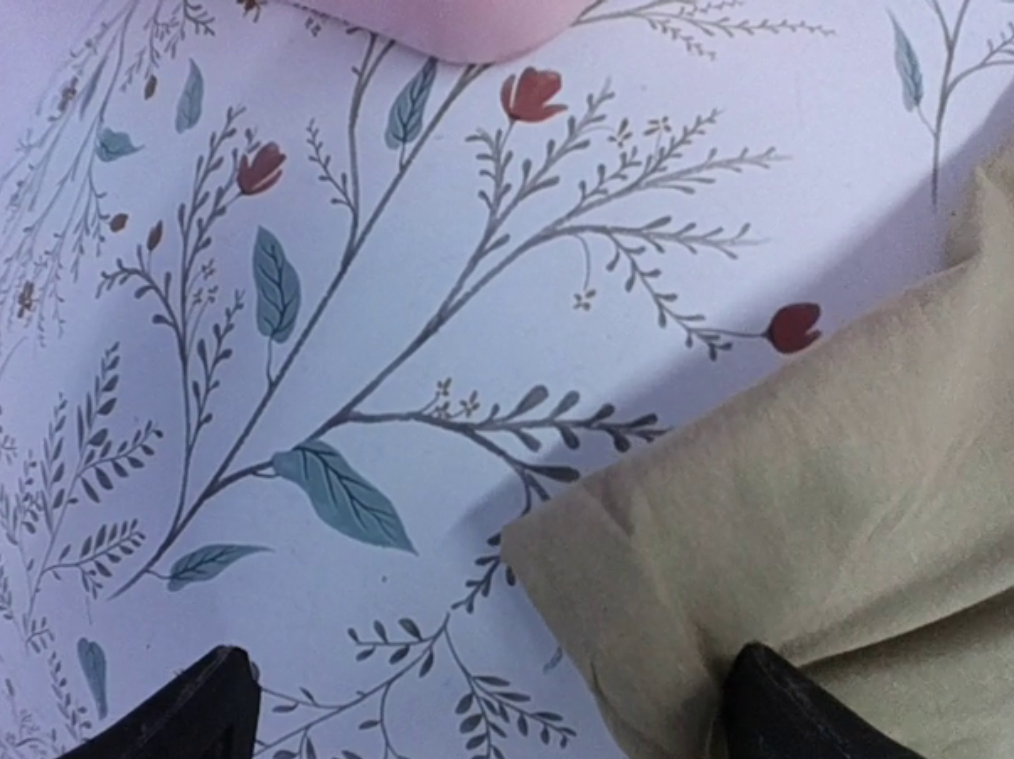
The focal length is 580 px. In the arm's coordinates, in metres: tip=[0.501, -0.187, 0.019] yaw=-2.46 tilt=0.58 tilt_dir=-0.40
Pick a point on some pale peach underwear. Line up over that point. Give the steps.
Pale peach underwear: pixel (480, 32)
Spot straight below the gripper: (515, 654)
Error right in the image ≈ -0.002 m
Error up in the image ≈ 0.126 m
Image right, in the arm's axes = (cos(yaw), sin(yaw)) = (cos(-2.46), sin(-2.46)) = (-0.777, -0.630)
Image up, in the arm's axes = (-sin(yaw), cos(yaw)) = (0.630, -0.777)
Move = error right · image right + error up · image up = -0.002 · (-0.777, -0.630) + 0.126 · (0.630, -0.777) = (0.081, -0.097) m
Target = tip + move = (0.501, -0.187) + (0.081, -0.097) = (0.582, -0.284) m
Length of the move = √(0.081² + (-0.097)²) = 0.126 m
Lined up to begin with (within 0.02 m)? 0.126 ≥ 0.02, so no
